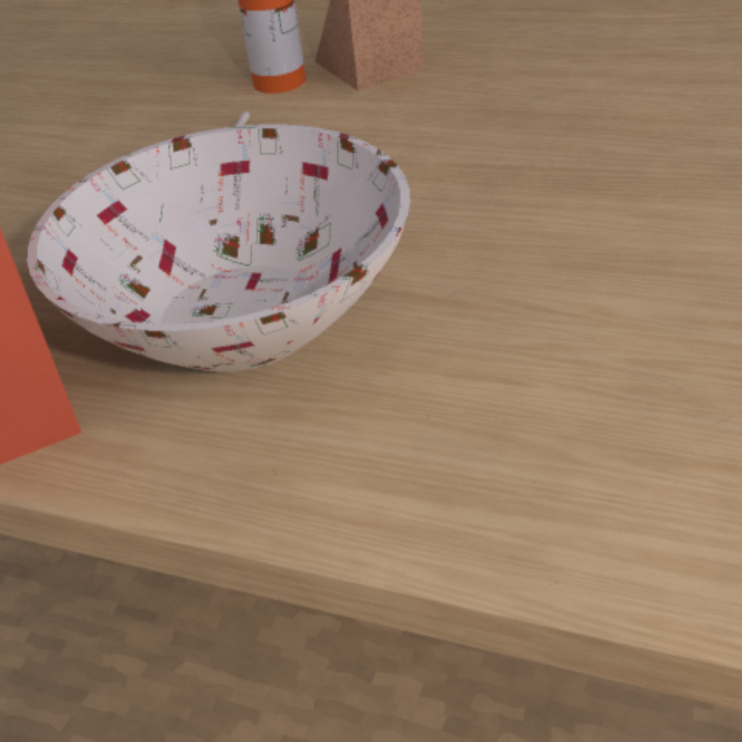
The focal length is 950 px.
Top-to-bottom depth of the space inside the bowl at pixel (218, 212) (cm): 7
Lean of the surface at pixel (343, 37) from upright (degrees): 0
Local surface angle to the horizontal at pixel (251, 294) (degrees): 0
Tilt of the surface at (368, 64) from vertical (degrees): 0
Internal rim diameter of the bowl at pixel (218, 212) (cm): 19
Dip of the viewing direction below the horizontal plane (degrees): 40
